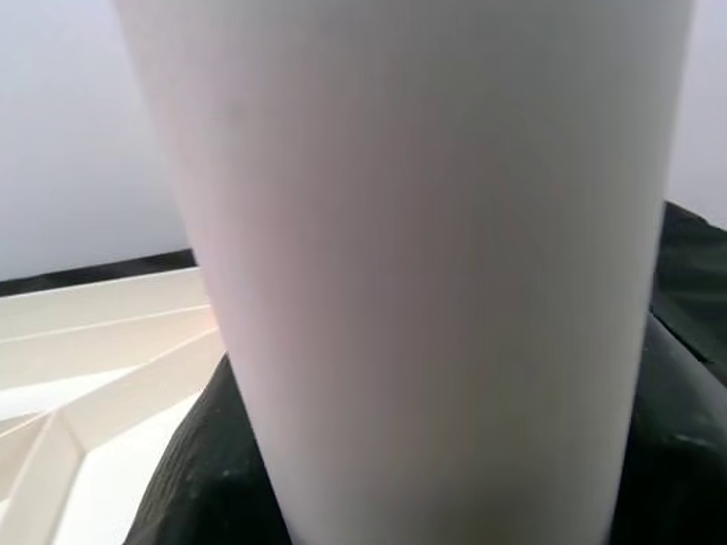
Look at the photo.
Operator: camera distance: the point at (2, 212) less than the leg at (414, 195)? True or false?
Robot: false
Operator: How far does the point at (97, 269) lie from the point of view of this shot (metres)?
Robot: approximately 0.429 metres
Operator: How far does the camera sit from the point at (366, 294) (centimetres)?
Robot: approximately 5.2 centimetres
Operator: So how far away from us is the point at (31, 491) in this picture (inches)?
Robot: approximately 11.1 inches
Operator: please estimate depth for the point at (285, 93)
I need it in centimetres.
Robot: approximately 4.5 centimetres
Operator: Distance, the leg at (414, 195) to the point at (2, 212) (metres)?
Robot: approximately 0.450 metres
